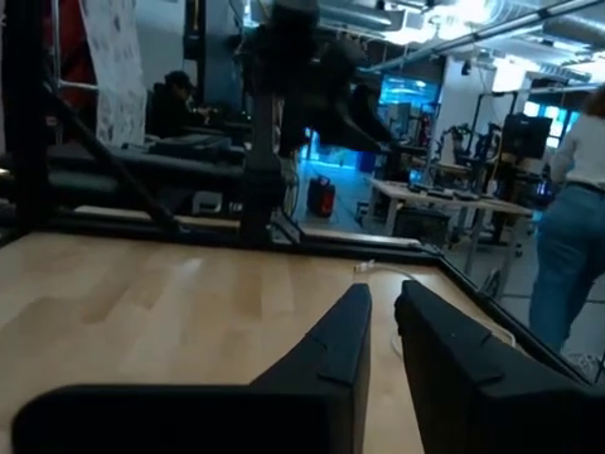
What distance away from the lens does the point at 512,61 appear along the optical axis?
510.4 centimetres

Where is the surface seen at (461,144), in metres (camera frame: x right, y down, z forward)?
(1.834, -0.950, 4.524)

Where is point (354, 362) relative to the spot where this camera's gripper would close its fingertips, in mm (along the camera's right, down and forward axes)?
(-13, 3, -43)

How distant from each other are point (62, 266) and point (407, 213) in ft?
9.879

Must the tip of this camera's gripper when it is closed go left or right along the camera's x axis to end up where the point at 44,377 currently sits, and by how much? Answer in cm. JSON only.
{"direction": "left", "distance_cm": 24.2}

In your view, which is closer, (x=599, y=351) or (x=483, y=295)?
(x=483, y=295)

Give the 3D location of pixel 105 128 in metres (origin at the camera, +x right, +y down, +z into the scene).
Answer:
(-0.966, -0.489, 2.111)

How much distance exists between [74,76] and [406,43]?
442.2cm

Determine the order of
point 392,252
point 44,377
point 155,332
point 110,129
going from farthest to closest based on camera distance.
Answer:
point 110,129 > point 392,252 > point 155,332 > point 44,377

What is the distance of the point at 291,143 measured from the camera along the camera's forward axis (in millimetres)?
514

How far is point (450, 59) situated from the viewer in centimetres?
524.7

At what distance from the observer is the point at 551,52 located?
16.409ft

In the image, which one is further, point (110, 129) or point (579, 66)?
point (579, 66)

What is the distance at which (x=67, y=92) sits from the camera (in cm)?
197.3

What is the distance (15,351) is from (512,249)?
10.739ft

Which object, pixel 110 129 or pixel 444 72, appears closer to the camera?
pixel 110 129

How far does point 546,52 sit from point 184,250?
5.950 meters

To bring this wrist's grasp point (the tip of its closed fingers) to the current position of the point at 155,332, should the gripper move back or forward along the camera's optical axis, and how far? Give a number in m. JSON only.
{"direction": "forward", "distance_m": 0.351}

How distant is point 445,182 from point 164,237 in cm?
354.7

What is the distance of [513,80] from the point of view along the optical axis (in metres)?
5.130

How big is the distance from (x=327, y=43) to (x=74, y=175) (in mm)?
776

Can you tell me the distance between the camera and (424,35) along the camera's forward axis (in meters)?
5.229

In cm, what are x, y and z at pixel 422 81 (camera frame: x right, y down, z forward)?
(164.3, -198.4, 541.2)

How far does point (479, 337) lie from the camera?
71 mm

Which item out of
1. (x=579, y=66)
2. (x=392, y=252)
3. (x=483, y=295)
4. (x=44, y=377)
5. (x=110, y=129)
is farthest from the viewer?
(x=579, y=66)

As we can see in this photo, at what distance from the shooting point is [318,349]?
0.225 ft

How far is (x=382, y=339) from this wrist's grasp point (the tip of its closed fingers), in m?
0.412
